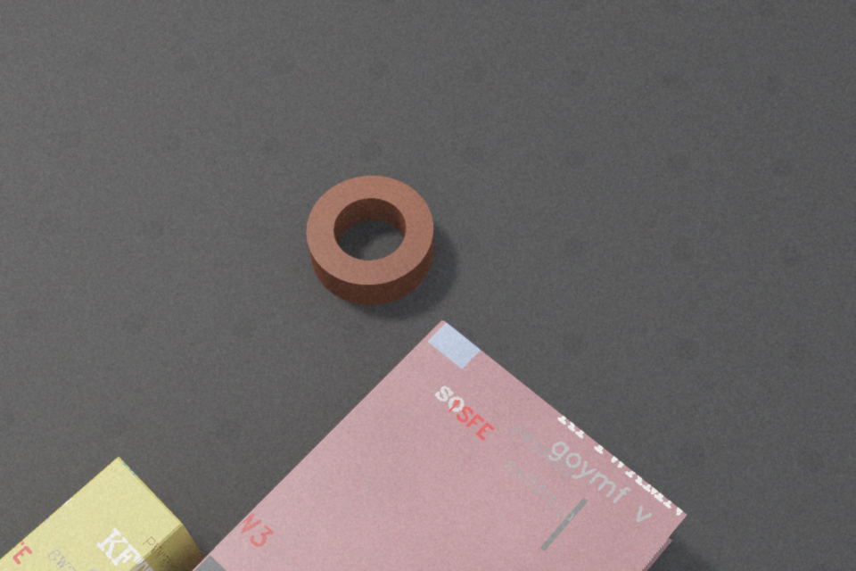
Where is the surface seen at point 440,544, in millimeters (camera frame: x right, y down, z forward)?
(5, 96, 438)

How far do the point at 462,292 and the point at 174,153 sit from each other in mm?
156

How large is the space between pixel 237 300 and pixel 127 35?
16.6cm

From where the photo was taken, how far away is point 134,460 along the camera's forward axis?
1.612 ft

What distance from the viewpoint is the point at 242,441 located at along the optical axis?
0.49 metres

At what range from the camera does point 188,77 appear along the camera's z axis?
1.923 feet

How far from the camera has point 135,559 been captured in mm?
425

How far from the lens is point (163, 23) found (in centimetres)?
60.3

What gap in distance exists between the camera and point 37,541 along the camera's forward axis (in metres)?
0.43

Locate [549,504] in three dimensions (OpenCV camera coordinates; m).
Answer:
(0.046, 0.082, 0.444)

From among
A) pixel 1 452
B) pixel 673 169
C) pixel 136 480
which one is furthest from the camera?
pixel 673 169

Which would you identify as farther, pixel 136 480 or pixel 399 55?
pixel 399 55

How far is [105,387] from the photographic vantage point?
1.664 feet

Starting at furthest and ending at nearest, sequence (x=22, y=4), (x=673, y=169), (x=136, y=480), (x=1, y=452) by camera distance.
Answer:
(x=22, y=4) > (x=673, y=169) > (x=1, y=452) > (x=136, y=480)

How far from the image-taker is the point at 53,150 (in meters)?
0.57

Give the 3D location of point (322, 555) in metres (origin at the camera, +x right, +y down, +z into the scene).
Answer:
(-0.039, 0.099, 0.436)

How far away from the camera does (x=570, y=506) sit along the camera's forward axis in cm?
44.4

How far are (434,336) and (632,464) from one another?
9.8cm

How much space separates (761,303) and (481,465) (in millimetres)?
157

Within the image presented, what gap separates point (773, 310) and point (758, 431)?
0.06 m

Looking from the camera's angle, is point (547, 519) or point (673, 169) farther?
point (673, 169)

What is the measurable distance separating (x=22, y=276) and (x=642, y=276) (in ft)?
0.91
